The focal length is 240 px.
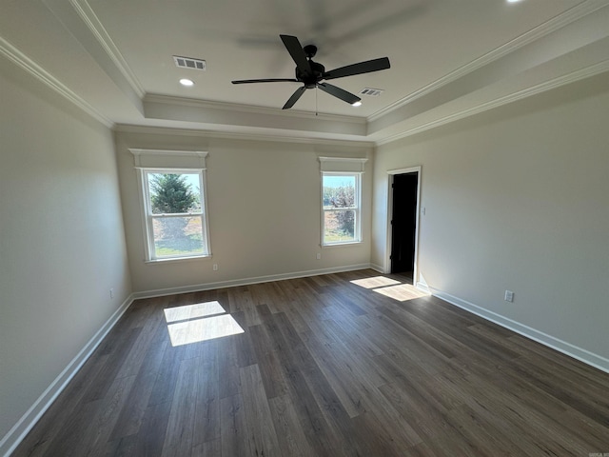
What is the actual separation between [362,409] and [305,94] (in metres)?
3.45

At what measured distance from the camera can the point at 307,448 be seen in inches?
61.4

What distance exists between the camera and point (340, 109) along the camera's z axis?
3861mm

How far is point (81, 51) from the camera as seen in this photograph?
1.81 m

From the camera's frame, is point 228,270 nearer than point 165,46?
No

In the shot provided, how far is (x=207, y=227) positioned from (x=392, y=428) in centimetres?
366

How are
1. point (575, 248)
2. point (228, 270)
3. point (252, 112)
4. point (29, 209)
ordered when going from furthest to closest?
1. point (228, 270)
2. point (252, 112)
3. point (575, 248)
4. point (29, 209)

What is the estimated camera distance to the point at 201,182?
4078 millimetres

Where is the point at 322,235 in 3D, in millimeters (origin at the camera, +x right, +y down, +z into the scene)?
(361, 146, 4996)

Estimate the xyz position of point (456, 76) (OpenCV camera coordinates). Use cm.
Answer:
(172, -172, 276)

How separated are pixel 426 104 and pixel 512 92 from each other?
2.86 feet

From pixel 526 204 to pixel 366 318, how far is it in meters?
2.28

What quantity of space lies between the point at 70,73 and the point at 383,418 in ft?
12.3

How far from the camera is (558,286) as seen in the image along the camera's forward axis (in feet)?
8.28

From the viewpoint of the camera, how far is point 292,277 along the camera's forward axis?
4.87 metres

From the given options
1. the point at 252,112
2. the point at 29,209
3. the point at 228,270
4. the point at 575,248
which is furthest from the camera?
the point at 228,270

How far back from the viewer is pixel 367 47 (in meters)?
2.28

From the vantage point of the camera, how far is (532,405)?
1867 mm

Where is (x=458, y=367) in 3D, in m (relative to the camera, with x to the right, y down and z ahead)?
(1.45, 1.30, 2.29)

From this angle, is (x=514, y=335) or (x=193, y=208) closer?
(x=514, y=335)

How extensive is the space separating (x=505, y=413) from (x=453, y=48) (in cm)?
309

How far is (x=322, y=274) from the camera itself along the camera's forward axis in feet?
16.6

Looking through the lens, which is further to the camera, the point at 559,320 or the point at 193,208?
the point at 193,208
